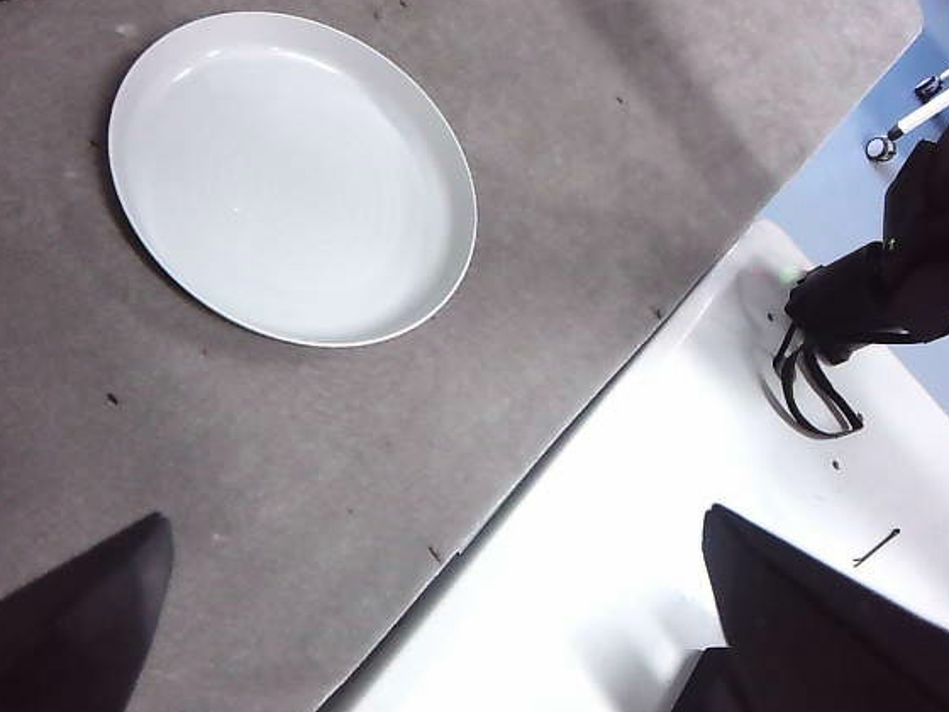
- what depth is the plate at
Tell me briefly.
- The plate sits about 0.396 metres away.
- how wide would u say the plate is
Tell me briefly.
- Approximately 0.187 metres.
